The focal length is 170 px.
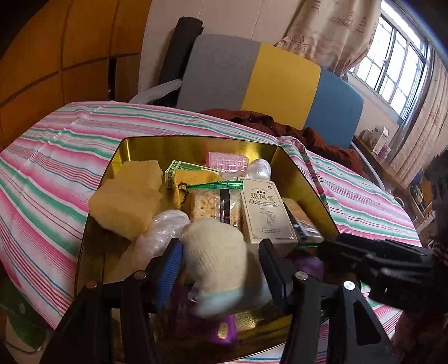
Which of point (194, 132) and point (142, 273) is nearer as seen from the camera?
point (142, 273)

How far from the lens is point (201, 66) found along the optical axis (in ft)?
2.53

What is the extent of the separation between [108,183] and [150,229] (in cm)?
8.3

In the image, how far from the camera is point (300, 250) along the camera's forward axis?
6.60 inches

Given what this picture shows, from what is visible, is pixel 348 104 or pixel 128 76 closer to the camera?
pixel 348 104

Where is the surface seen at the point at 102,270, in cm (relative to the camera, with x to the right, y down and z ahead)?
(-12.2, 7.8, 13.7)

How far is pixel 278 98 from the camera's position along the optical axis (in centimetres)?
80.0

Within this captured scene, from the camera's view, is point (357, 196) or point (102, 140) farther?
point (357, 196)

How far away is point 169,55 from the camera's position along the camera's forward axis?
795 mm

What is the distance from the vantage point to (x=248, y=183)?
205 millimetres

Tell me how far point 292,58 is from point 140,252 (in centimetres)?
108.8

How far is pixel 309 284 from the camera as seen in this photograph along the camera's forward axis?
0.214 ft

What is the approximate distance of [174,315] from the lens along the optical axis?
0.11m

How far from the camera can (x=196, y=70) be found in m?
0.79

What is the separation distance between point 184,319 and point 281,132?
0.86 m

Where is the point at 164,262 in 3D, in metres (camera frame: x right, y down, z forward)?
(-0.030, 0.036, 0.086)

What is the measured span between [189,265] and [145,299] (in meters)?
0.05
